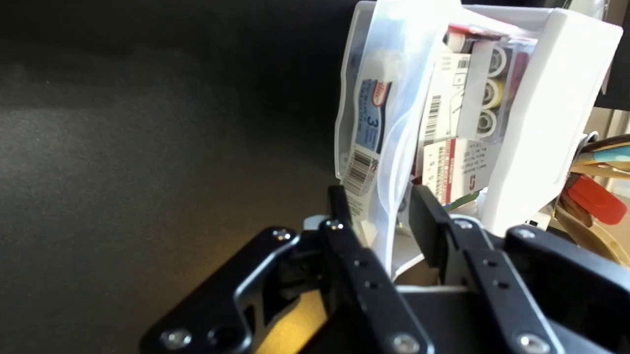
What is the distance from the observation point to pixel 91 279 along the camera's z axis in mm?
249

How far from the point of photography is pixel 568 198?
0.563 meters

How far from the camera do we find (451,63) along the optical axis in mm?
233

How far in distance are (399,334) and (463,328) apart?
2.2 centimetres

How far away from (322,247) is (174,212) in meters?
0.195

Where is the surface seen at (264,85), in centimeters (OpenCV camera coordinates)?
(-4.3, -7.6, 29.5)

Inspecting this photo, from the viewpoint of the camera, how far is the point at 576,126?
371 mm

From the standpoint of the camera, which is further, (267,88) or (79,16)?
(267,88)

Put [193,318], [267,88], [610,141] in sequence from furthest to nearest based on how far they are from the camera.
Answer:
[610,141]
[267,88]
[193,318]

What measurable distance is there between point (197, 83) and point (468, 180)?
0.222 metres

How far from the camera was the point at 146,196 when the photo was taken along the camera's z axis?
25.8 centimetres

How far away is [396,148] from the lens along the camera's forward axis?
179 millimetres

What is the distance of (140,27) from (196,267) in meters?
0.190

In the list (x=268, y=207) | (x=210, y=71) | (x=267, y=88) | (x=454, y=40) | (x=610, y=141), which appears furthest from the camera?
(x=610, y=141)

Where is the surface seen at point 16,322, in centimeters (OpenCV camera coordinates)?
(-18.8, 9.0, 22.6)

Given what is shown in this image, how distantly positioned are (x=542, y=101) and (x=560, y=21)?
4.9 cm

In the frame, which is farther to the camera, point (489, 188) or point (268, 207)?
point (268, 207)

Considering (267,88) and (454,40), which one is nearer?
(454,40)

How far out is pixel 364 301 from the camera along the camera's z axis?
0.267 feet

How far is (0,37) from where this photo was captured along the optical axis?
0.590 ft

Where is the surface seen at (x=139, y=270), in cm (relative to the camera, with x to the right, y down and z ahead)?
(-13.4, 7.0, 27.2)

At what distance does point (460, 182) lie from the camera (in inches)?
11.21

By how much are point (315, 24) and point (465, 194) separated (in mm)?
192
